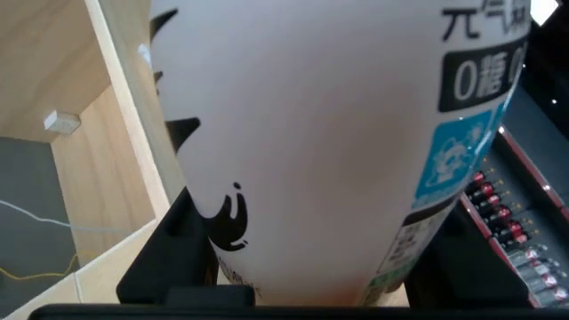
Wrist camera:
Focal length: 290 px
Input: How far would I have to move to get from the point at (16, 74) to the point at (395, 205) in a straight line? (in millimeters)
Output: 1177 millimeters.
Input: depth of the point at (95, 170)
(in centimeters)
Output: 103.2 centimeters.
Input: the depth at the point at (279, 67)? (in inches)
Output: 1.8 inches.
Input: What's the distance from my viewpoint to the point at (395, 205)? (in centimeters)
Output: 5.7 centimeters.
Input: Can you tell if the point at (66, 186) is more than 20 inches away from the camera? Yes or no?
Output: Yes.
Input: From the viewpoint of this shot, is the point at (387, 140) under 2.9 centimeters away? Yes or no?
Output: No.
